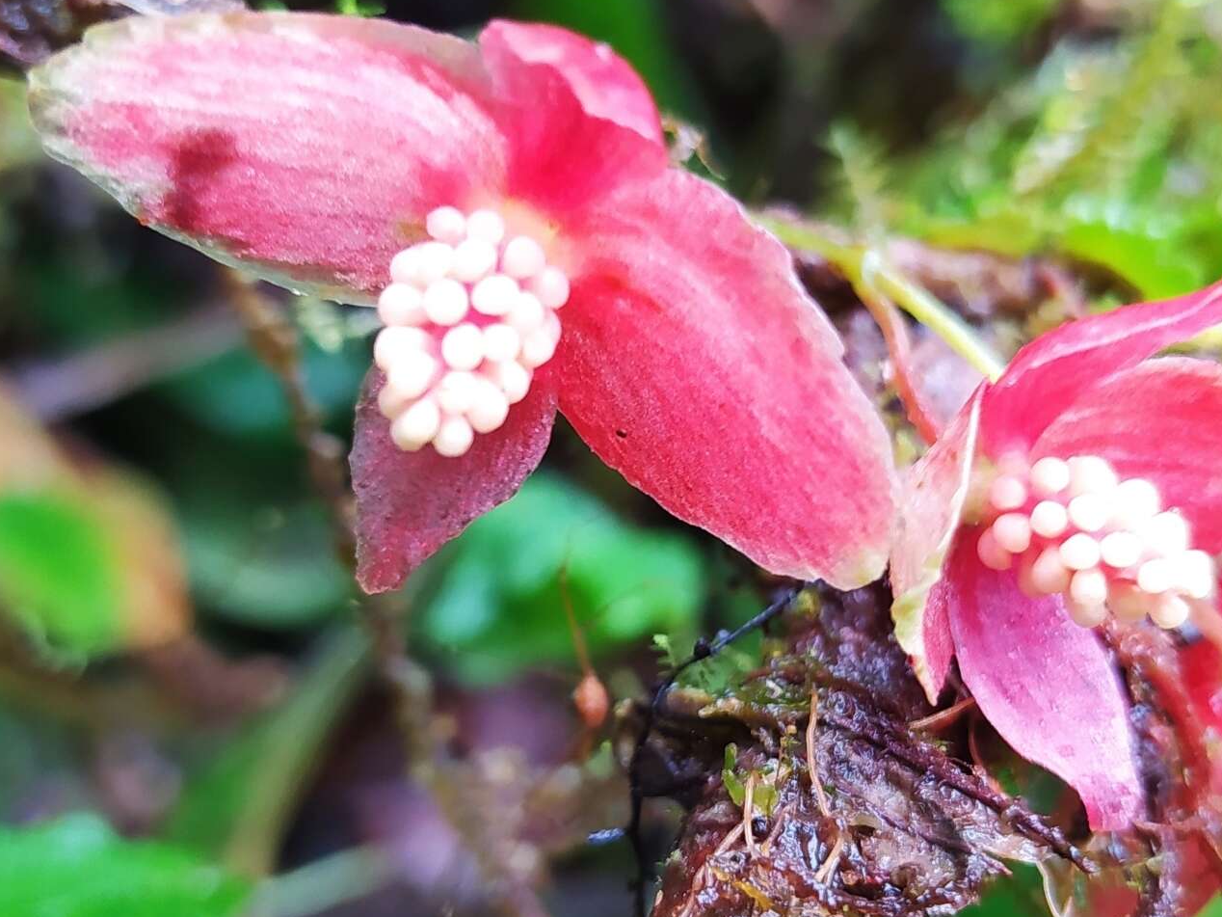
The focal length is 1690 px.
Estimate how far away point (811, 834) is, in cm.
4.2
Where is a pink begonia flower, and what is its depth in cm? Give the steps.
Position in the image: (494, 269)
Endpoints: (92, 32), (891, 506)
Size in pixels = sqrt((891 - 92)^2 + (506 - 32)^2) = 929 px
Physical size: about 2.4 cm
Depth = focal length * physical size / size in pixels = 1690 * 2.4 / 929 = 4.4 cm
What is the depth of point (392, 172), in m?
0.045
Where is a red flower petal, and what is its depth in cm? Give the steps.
Position in the image: (278, 136)
Endpoints: (29, 101), (502, 164)
Size in pixels = sqrt((502 - 29)^2 + (164 - 101)^2) = 477 px
Physical size: about 1.3 cm
Depth = focal length * physical size / size in pixels = 1690 * 1.3 / 477 = 4.6 cm
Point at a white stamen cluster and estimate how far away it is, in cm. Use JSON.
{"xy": [464, 330], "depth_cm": 4.3}
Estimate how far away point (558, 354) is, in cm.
4.7
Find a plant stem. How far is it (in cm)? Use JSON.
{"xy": [385, 620], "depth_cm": 6.1}
